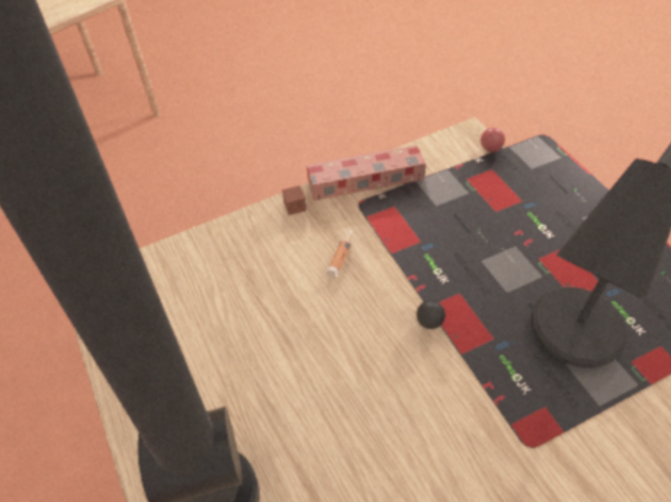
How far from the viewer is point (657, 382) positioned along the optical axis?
2.432 ft

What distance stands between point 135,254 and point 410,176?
2.182 ft

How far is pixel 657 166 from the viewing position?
412mm

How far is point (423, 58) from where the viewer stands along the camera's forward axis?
2.297m

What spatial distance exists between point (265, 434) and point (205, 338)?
0.163 metres

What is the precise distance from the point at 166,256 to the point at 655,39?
2.298m

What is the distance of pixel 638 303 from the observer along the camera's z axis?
815mm

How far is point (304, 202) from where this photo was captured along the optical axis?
0.928m

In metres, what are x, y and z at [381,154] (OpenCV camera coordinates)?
(0.076, -0.161, 0.967)

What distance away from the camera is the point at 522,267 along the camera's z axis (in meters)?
0.860

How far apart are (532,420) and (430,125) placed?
1.477 metres

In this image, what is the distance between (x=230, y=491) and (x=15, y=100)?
47.4cm

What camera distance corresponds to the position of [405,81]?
2203 millimetres

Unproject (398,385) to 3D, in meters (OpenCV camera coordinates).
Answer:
(0.081, 0.172, 0.750)

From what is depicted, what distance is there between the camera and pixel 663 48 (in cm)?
230.2

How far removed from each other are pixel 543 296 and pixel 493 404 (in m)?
0.175

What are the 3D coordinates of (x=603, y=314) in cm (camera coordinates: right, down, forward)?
(36.2, 8.5, 78.5)

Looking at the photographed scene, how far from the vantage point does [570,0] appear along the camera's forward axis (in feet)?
8.373
